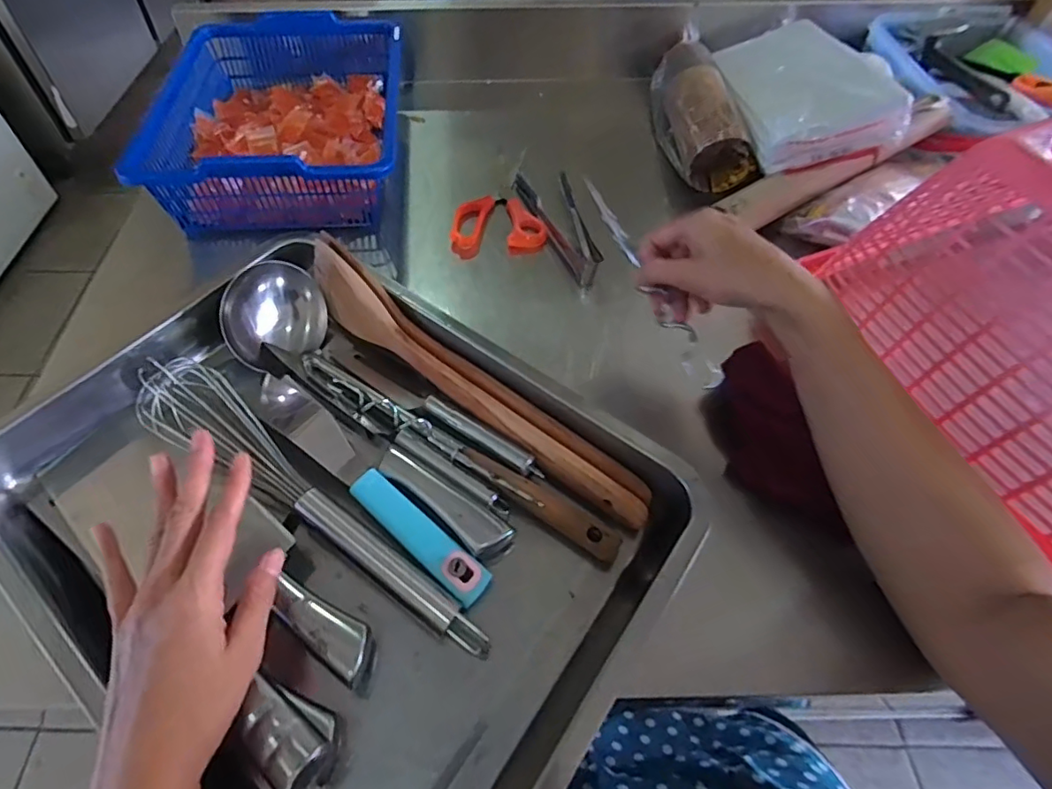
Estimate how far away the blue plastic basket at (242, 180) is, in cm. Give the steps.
Edge pixels: (120, 157), (397, 155)
Physical size ~ 32.9 cm
Size in the image = sqrt((397 - 120)**2 + (157 - 155)**2) = 277 px
Focal length ~ 560 px
Distance = focal length * physical size / size in the image = 560 * 32.9 / 277 = 66.5 cm
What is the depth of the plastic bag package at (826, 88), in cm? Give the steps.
Edge pixels: (757, 160), (913, 96)
Physical size ~ 20.0 cm
Size in the image = sqrt((913 - 757)**2 + (160 - 96)**2) = 169 px
Distance = focal length * physical size / size in the image = 560 * 20.0 / 169 = 66.3 cm
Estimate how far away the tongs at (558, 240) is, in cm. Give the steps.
Edge pixels: (518, 171), (594, 280)
Physical size ~ 14.4 cm
Size in the image = sqrt((594 - 518)**2 + (280 - 171)**2) = 133 px
Distance = focal length * physical size / size in the image = 560 * 14.4 / 133 = 60.6 cm
